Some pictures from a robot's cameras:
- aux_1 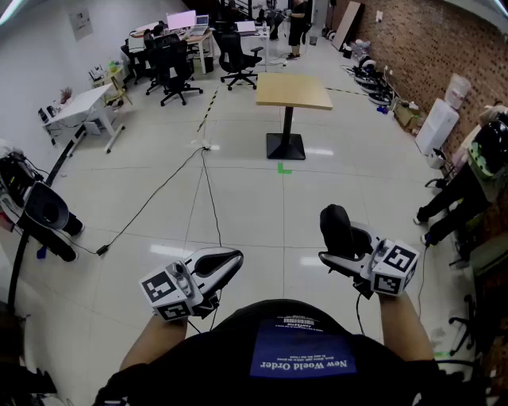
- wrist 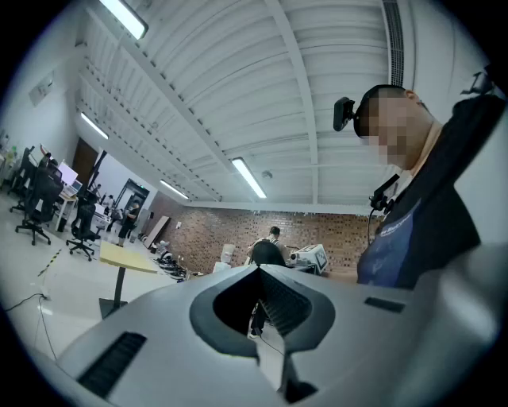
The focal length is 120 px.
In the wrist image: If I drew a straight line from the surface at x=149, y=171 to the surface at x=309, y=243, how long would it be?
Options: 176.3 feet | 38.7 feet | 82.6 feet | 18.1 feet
18.1 feet
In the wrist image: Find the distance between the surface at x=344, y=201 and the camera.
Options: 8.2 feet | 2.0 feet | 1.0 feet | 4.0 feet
8.2 feet
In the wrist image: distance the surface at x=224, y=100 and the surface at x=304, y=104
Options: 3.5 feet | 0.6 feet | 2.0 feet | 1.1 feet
3.5 feet
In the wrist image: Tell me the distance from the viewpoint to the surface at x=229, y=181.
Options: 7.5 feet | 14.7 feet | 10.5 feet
10.5 feet
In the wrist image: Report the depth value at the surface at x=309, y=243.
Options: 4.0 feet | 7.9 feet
7.9 feet
